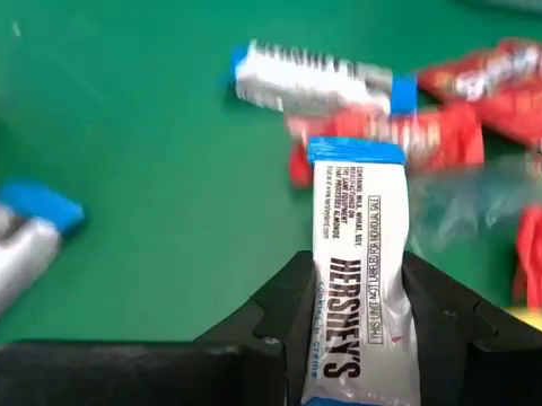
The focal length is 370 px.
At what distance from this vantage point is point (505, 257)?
13.0cm

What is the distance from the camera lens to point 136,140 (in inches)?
6.56

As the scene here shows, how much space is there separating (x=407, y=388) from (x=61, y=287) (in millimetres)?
116

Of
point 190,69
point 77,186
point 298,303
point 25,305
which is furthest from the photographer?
point 190,69

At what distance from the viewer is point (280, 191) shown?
150 mm

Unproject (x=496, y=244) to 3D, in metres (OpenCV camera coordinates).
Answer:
(0.087, 0.016, 0.133)

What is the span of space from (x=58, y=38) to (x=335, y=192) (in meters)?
0.187

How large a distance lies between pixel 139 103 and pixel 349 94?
9.8 cm

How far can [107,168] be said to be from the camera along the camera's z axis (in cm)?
15.9

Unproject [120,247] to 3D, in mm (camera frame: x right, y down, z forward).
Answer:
(-55, 16, 139)

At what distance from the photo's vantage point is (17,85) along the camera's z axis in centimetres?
18.7

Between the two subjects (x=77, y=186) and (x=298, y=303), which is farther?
(x=77, y=186)

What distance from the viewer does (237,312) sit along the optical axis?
70 mm

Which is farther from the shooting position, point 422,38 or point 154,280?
point 422,38

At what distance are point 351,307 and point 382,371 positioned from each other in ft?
0.050

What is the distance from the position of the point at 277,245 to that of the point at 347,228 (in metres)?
0.046

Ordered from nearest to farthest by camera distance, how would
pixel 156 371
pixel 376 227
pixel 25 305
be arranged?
pixel 156 371, pixel 376 227, pixel 25 305

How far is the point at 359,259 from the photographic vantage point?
91 millimetres

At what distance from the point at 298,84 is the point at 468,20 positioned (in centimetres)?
13.0

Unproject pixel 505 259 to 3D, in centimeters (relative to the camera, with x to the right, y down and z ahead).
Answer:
(8.9, 2.2, 13.0)

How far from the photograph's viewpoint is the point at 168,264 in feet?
0.444

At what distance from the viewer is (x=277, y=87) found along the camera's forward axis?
6.61 inches

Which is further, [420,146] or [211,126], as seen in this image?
[211,126]
